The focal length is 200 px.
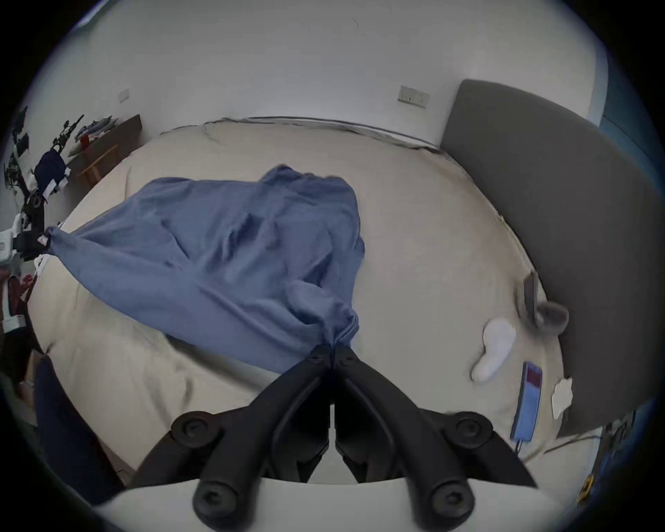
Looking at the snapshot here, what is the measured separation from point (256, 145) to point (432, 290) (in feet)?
2.44

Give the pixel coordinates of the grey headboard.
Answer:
(575, 222)

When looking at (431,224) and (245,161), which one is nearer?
(431,224)

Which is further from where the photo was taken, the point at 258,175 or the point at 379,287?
the point at 258,175

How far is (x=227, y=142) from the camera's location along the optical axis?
648 millimetres

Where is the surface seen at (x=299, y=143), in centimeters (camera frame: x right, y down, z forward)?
(-12.8, -46.9, 65.4)

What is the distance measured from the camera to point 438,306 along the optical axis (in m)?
0.30

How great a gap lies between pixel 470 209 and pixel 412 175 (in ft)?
0.74

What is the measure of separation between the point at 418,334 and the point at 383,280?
0.10 m

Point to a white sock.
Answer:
[495, 346]

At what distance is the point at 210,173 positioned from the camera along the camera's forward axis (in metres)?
0.48

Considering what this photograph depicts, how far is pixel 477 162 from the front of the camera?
647mm

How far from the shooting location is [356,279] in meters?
0.31

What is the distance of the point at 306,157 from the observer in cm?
57.3

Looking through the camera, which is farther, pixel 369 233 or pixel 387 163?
pixel 387 163

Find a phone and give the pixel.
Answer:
[528,404]

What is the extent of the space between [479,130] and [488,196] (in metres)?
0.35

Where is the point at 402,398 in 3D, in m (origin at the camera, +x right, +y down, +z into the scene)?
(0.026, 0.050, 0.060)

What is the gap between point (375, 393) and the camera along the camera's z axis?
6.4cm

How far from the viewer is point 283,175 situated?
41.9 centimetres
